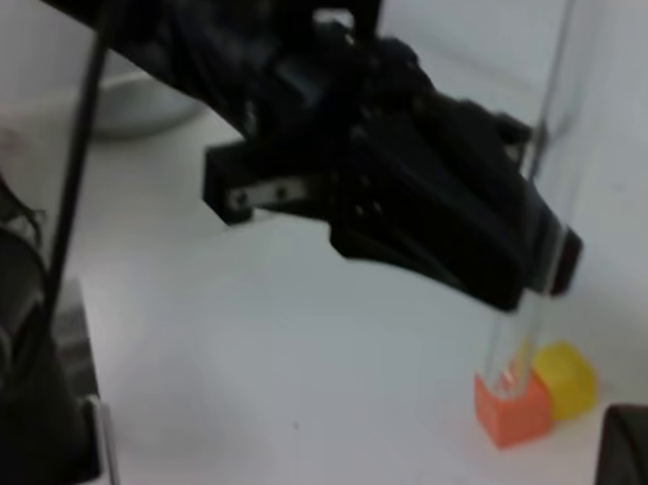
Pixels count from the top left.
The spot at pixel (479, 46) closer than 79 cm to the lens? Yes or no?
no

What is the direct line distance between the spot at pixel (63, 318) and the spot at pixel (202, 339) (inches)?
5.7 in

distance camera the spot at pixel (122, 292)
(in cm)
73.7 cm

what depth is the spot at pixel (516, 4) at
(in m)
1.037 m

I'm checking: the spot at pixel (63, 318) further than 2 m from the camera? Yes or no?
no

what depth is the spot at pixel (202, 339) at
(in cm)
66.7 cm

